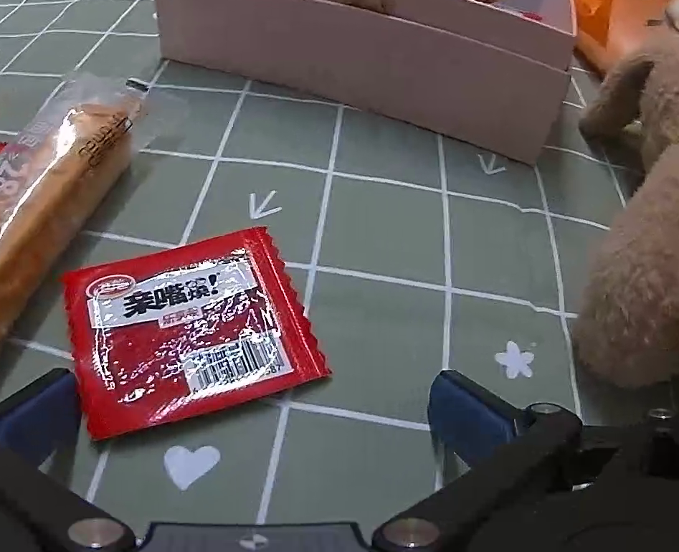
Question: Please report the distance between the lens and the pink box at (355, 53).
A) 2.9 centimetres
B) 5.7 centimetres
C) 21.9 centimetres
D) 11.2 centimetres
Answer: C

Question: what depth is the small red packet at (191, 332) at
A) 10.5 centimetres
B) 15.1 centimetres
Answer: B

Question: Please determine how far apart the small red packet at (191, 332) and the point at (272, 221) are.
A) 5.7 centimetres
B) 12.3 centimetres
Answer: A

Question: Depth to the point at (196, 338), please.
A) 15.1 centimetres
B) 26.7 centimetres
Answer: A

